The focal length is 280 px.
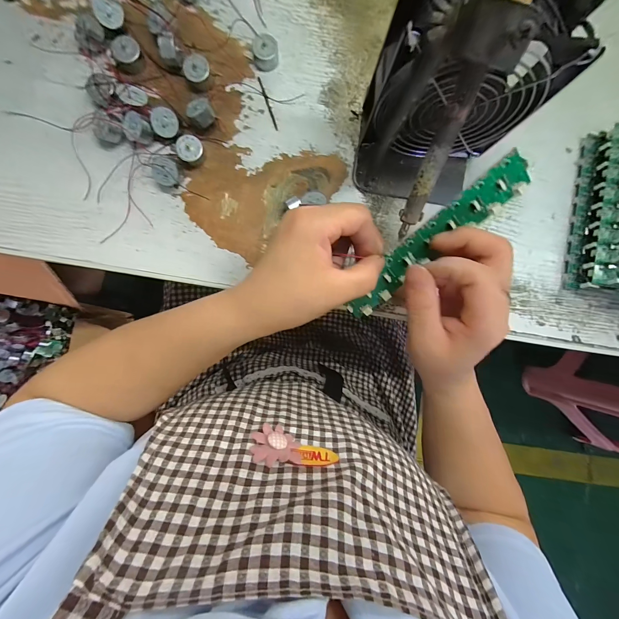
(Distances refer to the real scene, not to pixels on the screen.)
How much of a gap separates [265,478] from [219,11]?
16.09 inches

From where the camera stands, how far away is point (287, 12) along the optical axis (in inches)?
10.66

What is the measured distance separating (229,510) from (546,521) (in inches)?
61.48

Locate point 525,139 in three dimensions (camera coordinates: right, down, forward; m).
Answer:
(0.225, -0.177, 0.290)

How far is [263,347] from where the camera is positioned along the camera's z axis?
0.483 m

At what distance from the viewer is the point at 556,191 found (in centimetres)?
28.5

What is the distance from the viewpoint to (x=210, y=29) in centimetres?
26.5

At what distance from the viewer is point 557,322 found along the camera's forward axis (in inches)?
11.30

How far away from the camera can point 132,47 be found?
248 millimetres

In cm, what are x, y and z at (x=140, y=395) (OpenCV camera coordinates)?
(-14.4, 7.3, 23.7)

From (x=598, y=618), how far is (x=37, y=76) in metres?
2.042

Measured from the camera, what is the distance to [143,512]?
15.4 cm

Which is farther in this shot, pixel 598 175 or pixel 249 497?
pixel 598 175

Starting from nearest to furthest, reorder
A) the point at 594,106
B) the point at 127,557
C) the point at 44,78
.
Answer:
the point at 127,557 → the point at 44,78 → the point at 594,106

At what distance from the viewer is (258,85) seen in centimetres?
26.9

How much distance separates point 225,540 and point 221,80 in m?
0.362

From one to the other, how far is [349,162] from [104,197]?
23.5 centimetres

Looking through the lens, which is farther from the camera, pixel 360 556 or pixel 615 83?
pixel 615 83

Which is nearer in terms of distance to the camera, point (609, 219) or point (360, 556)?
point (360, 556)

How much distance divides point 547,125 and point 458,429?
32.5 cm

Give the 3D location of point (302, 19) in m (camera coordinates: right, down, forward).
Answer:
(-0.007, -0.283, 0.272)

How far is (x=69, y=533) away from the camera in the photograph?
0.141m

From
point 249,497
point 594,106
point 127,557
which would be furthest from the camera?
point 594,106
